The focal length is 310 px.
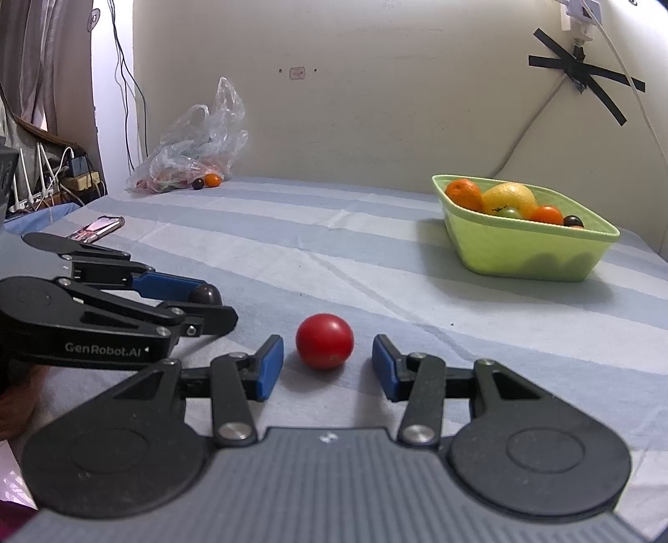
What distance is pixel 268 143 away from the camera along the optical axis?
1.956ft

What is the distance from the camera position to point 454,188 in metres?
0.255

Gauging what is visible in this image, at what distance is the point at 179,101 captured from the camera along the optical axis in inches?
25.19

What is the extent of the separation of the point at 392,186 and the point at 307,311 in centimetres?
39.3

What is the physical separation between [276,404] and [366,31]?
1.813ft

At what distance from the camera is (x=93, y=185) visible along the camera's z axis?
0.649m

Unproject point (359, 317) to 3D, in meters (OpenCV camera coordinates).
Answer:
(0.021, 0.030, 0.193)

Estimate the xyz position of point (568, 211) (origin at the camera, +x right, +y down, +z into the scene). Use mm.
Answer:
(269, -64, 266)

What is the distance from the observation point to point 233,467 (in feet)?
0.151

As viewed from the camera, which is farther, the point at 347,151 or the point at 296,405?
the point at 347,151

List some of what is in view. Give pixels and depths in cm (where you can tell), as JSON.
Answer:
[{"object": "red fruit", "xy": [325, 341], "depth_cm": 13.4}, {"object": "dark fruit", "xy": [206, 295], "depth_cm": 18.5}, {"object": "phone", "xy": [98, 228], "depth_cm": 36.5}, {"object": "clear plastic bag", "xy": [196, 142]}, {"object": "orange fruit", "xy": [213, 180], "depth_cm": 56.3}, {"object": "wall", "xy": [376, 105], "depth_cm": 47.5}]

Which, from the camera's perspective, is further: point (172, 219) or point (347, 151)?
point (347, 151)

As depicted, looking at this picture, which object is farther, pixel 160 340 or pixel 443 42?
pixel 443 42

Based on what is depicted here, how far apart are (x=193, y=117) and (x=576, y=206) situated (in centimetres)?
67.6

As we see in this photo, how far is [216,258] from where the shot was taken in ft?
0.907

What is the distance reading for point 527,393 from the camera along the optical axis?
66mm

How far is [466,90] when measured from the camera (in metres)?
0.398

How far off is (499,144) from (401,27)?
0.253 m
